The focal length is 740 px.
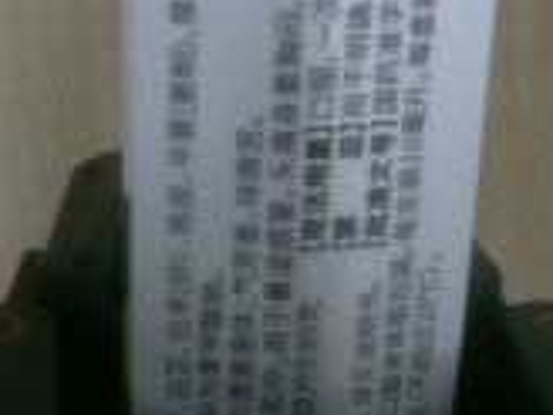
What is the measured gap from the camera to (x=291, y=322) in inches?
2.63

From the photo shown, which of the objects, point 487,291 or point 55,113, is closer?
point 487,291

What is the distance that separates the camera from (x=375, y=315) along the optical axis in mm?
68

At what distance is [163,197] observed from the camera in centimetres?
6.2

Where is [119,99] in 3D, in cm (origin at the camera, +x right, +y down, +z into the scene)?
(-3.5, -2.4, 15.9)

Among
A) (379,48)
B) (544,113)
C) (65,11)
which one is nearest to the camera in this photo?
(379,48)

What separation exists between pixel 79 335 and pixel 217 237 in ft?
0.07

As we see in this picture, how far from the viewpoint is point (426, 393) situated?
0.07 meters

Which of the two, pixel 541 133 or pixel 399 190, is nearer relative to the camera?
pixel 399 190

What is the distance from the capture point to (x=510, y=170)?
18.1 centimetres

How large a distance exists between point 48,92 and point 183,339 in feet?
0.34

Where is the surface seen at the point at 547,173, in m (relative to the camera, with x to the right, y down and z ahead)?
(0.063, -0.008, 0.183)

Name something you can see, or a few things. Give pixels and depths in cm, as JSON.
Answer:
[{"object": "medicine box", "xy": [315, 177], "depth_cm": 6.2}]

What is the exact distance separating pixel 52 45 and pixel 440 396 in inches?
4.50

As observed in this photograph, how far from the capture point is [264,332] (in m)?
0.07

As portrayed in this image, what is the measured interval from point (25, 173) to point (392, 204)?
11.7cm

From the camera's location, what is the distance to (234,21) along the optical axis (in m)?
0.06

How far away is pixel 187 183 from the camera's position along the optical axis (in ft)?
0.20
